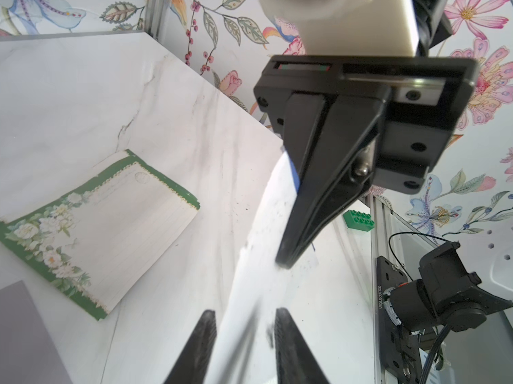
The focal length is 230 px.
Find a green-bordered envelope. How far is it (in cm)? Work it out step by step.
Location: (95, 237)
Opposite edges: (42, 276), (144, 162)
Apparent span = √((144 − 42)² + (276 − 162)²) = 153 px
Actual span ≈ 16.9 cm
Depth = focal length × actual span / apparent span = 230 × 16.9 / 153 = 25.4 cm
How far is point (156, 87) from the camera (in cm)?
45.8
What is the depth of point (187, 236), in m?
0.30
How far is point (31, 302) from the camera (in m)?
0.20
